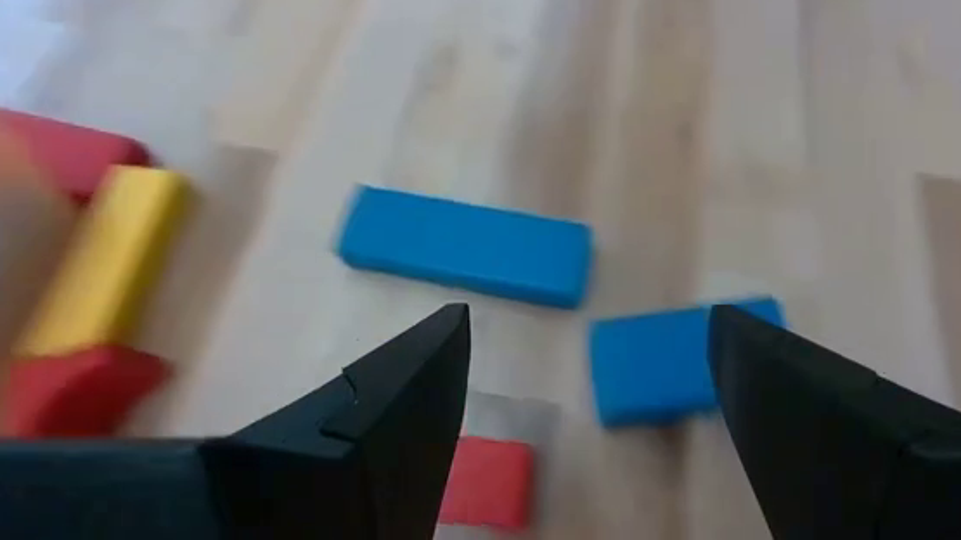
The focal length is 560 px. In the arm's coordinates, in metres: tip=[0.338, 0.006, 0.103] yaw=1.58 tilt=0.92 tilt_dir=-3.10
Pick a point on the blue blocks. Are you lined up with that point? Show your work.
Blue blocks: pixel (464, 246)
Spot straight below the gripper: (583, 438)
Error right in the picture ~ -0.040 m
Error up in the picture ~ 0.061 m
Picture right, in the arm's axes = (cos(yaw), sin(yaw)) = (cos(1.58), sin(1.58)) = (-0.009, 1.000)
Picture up, in the arm's axes = (-sin(yaw), cos(yaw)) = (-1.000, -0.009)
Move = error right * picture right + error up * picture up = -0.040 * (-0.009, 1.000) + 0.061 * (-1.000, -0.009) = (-0.061, -0.041) m
Goal = tip + move = (0.338, 0.006) + (-0.061, -0.041) = (0.277, -0.035) m
Length of the move = sqrt((-0.061)**2 + (-0.041)**2) = 0.073 m
Lined up (within 0.02 m)? 0.073 >= 0.02, so no
